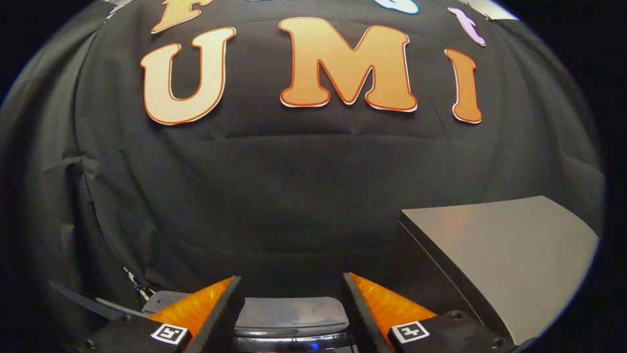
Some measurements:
Let me know the depth of the black cloth wall at (263,200).

50.7 centimetres

What's the extra depth of point (292,289) beyond point (209,73)?

12.3 centimetres

In this picture, how far from the camera is point (322,154)?

50.3 centimetres

